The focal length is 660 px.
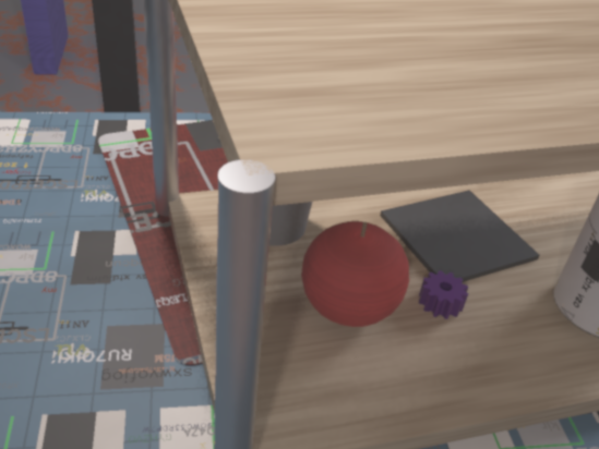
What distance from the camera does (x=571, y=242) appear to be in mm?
528

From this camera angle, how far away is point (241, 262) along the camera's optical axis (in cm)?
23.8

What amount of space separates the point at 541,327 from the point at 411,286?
3.55 inches

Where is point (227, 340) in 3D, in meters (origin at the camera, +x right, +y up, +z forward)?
(-0.029, -0.047, 0.266)

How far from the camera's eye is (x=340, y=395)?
39.3 centimetres

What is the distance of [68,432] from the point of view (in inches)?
14.70

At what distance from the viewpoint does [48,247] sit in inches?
19.33

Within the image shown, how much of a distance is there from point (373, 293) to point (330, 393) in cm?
6.5

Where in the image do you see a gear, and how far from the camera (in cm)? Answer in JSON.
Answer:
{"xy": [443, 294], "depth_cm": 44.5}

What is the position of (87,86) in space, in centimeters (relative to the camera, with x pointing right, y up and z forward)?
(-73.9, 48.1, 230.9)

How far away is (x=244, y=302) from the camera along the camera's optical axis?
0.825 ft

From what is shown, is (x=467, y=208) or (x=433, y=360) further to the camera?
(x=467, y=208)

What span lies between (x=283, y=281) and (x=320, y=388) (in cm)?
9.3

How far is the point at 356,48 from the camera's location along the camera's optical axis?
0.32 m

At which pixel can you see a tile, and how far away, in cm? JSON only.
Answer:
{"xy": [458, 235], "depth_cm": 51.3}

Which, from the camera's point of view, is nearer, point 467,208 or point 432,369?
point 432,369

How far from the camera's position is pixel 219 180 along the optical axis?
22.3 centimetres

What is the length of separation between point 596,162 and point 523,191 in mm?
314
